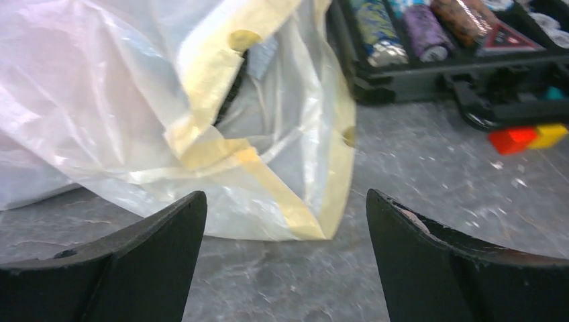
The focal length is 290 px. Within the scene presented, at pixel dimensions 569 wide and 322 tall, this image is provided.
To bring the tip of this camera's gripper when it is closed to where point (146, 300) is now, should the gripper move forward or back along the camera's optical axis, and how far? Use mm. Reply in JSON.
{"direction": "back", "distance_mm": 62}

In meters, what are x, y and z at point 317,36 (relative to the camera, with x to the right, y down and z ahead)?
(0.035, -0.155, 0.357)

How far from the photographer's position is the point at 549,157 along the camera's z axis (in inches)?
11.69

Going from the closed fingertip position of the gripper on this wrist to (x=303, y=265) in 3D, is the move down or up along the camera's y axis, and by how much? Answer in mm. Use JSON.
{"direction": "down", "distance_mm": 71}

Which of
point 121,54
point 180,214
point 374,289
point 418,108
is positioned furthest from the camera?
point 418,108

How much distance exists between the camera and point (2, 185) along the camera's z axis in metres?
0.25

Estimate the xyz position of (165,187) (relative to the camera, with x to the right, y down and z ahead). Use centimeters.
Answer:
(-10.3, 2.1, 24.1)

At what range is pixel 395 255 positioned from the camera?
110mm

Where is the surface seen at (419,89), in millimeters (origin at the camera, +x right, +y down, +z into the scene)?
(145, -81, 321)

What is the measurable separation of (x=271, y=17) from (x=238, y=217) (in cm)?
15.8

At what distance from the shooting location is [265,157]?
298 millimetres

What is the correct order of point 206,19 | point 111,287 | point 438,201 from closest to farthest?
1. point 111,287
2. point 206,19
3. point 438,201

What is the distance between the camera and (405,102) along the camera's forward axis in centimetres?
34.5

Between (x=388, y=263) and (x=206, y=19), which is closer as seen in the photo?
(x=388, y=263)

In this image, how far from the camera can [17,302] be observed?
5.0 centimetres

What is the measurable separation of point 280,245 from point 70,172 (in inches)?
6.99

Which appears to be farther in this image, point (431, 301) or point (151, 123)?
point (151, 123)

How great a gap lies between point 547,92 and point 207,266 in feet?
1.32

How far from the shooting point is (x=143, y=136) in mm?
241

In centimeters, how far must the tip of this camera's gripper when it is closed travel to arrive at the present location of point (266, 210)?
8.8

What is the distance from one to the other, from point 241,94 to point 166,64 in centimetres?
13.2

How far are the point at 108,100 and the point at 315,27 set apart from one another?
0.816 ft

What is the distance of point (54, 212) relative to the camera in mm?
283

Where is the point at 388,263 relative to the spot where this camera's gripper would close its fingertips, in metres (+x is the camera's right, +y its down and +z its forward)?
(0.042, 0.023, -0.033)

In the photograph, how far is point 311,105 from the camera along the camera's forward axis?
327 millimetres

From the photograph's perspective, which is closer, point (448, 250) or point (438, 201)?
point (448, 250)

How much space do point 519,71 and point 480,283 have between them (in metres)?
0.33
